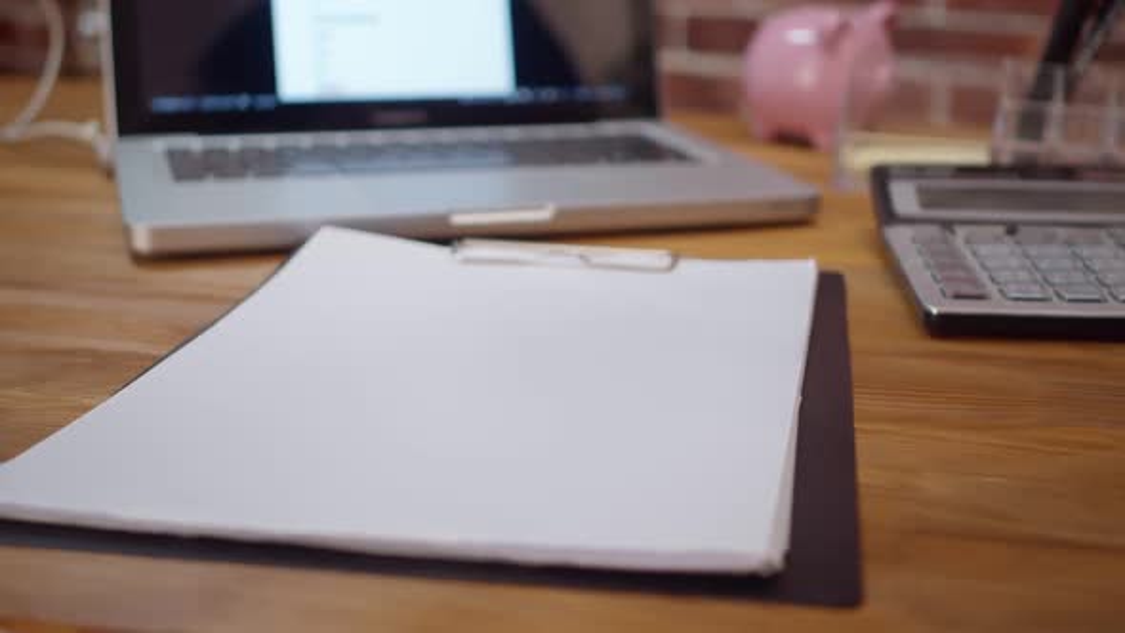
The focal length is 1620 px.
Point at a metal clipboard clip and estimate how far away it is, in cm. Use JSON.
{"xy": [565, 256], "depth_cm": 72.8}
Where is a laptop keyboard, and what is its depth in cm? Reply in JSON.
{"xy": [414, 157], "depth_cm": 85.4}
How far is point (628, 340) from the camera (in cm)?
65.8
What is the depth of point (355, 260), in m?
0.714
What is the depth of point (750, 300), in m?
0.690
